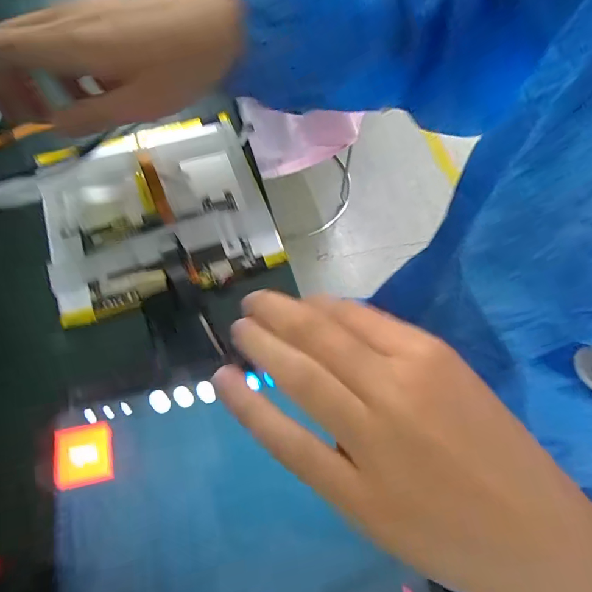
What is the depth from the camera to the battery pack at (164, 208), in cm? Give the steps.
Edges: (47, 275), (269, 209)
Actual span across the view ≈ 14.2 cm
Span in pixels = √((269 − 47)² + (275 − 209)²) = 232 px
Focal length ≈ 410 px
Distance = focal length × actual span ÷ span in pixels = 410 × 14.2 ÷ 232 = 25.1 cm
